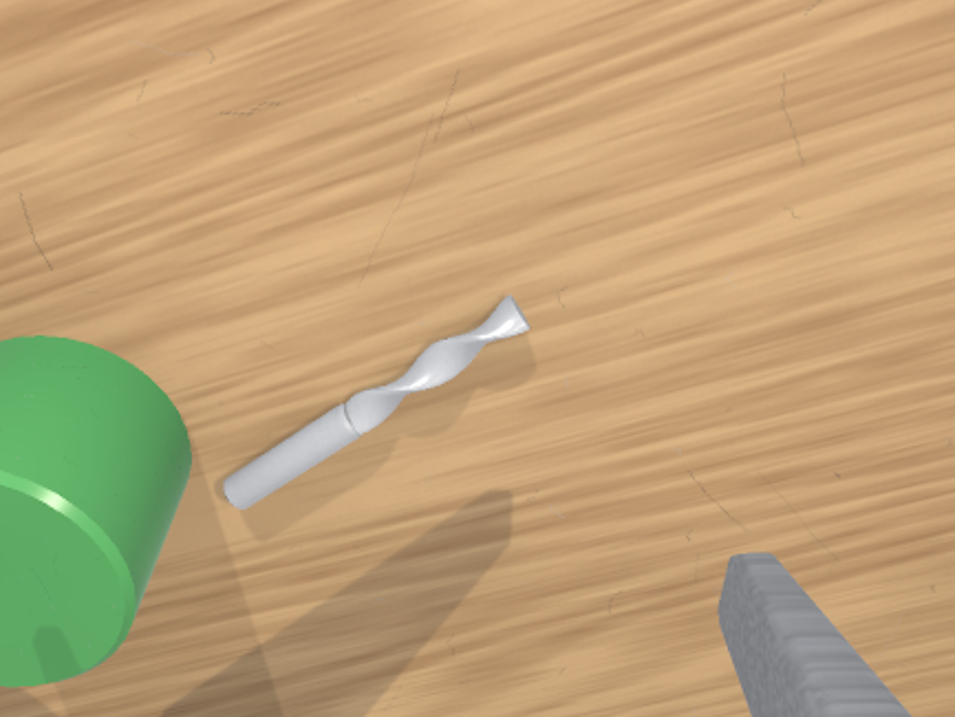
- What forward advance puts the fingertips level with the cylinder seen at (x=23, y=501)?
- 1.0 centimeters
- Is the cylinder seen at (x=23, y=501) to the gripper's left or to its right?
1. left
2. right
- 1
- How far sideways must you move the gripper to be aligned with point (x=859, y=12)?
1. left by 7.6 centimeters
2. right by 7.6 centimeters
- 2
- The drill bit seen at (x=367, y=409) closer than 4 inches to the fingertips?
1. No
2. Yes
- 2
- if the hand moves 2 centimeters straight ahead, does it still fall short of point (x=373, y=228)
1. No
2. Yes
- 2
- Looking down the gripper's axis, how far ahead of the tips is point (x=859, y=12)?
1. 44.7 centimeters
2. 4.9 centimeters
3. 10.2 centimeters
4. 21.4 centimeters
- 2
